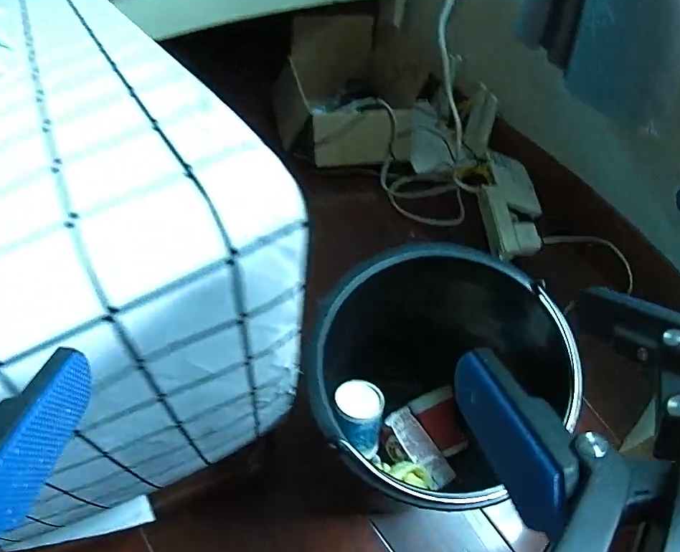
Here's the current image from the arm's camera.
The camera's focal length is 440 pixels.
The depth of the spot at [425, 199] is 80cm.
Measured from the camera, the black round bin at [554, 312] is 37cm away.
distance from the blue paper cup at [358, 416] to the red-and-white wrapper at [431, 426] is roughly 10cm
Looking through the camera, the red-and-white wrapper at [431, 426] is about 50cm away.
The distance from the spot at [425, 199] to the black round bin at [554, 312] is 46cm.
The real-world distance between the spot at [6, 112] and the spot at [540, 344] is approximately 46cm.
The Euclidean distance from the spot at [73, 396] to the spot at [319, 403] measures 23cm.
